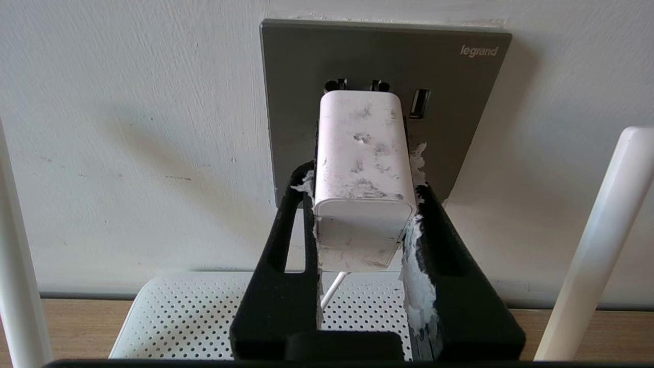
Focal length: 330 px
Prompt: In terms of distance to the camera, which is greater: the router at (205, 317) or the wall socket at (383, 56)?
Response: router

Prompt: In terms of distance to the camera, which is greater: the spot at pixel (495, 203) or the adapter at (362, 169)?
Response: spot at pixel (495, 203)

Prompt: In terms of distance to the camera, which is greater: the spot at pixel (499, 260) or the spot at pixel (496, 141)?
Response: spot at pixel (499, 260)

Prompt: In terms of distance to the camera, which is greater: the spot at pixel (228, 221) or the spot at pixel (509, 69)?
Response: spot at pixel (228, 221)

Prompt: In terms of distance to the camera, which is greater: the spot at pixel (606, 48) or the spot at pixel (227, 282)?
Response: spot at pixel (227, 282)

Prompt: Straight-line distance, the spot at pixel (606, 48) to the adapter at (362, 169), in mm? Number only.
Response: 108

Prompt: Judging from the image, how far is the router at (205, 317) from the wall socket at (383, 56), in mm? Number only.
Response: 171

